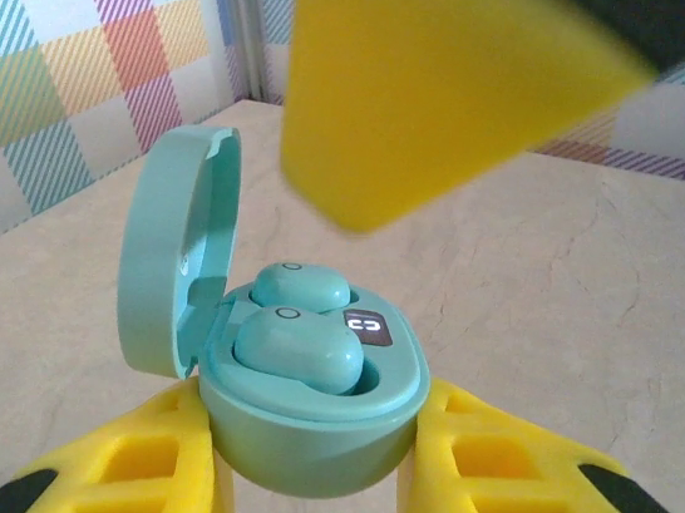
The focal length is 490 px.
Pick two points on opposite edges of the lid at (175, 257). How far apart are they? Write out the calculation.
Actual size ≈ 3.9 cm
Endpoints: (155, 373), (199, 126)
Size in the image = sqrt((199 - 155)^2 + (373 - 126)^2) = 251 px
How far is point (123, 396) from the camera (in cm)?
35.3
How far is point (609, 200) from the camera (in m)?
0.51
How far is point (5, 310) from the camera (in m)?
0.44
